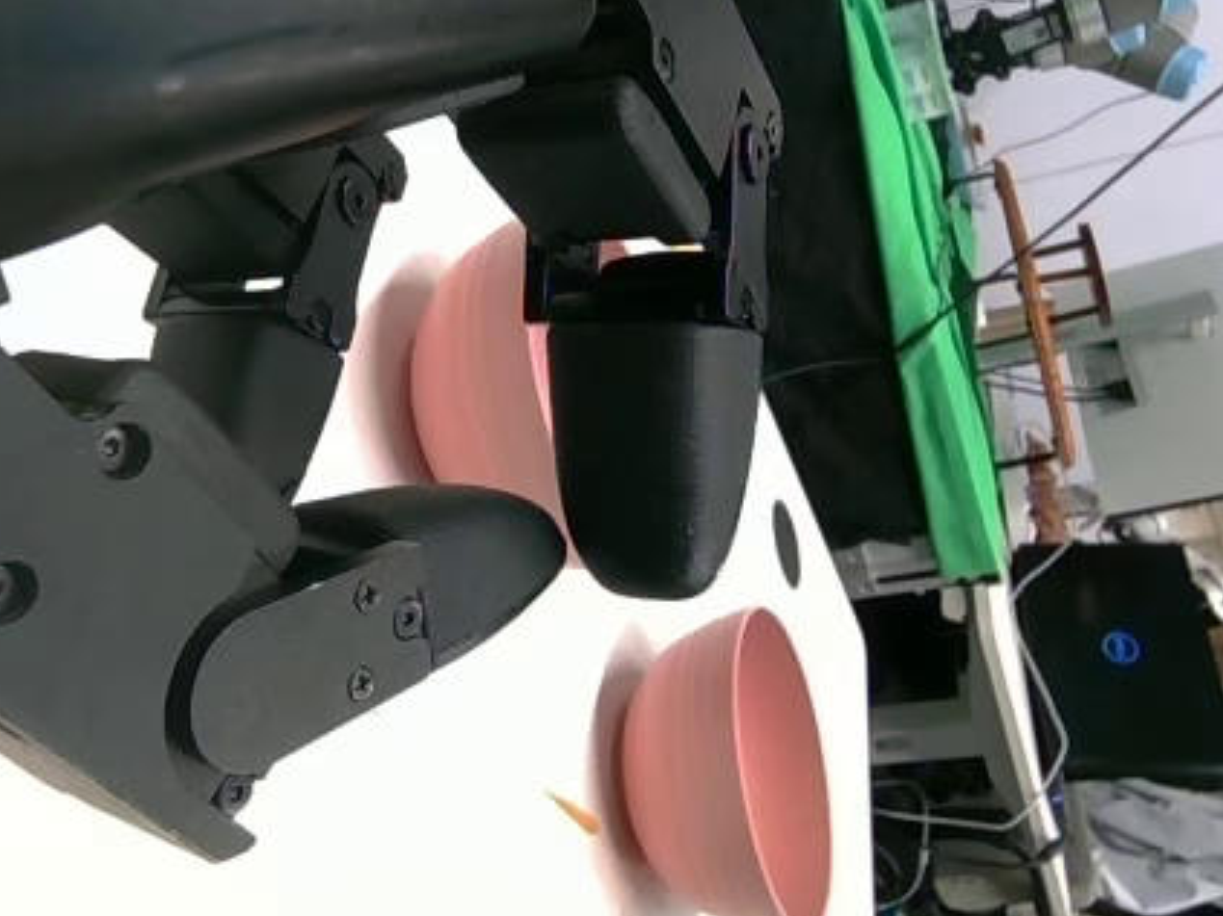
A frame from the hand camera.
The laptop less wide than 0.42 feet? -> no
Guess how far the laptop is from the lens. Use feet. Answer in a sentence. -> The laptop appears at a camera distance of 6 feet.
